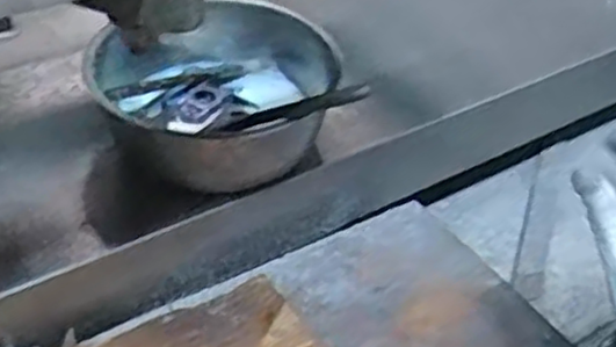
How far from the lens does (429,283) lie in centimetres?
64.1

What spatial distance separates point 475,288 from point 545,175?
24.0 centimetres

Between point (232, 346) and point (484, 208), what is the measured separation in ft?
1.049

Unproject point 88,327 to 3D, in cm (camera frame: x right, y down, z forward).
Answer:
(-16.2, 11.4, 61.5)

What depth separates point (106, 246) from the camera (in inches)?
22.78

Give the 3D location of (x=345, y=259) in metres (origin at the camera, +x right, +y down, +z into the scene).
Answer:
(0.030, 0.068, 0.655)

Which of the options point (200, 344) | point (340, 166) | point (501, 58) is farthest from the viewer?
point (501, 58)

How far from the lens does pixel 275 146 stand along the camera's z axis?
605 mm

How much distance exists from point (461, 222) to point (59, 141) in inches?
14.55

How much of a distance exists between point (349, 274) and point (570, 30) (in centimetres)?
44.7

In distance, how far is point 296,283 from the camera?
630mm

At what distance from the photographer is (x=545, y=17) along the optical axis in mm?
927

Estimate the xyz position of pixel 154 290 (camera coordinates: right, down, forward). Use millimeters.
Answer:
(-115, 88, 622)

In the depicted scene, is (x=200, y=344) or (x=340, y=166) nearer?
(x=200, y=344)

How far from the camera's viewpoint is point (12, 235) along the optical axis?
0.592 meters

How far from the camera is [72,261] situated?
572 mm

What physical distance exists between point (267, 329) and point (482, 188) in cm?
31.1

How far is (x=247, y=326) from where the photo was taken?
1.941 ft

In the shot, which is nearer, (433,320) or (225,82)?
(433,320)

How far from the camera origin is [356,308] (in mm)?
616

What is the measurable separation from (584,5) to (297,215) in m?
0.456

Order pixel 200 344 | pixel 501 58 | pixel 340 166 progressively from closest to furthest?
pixel 200 344 → pixel 340 166 → pixel 501 58
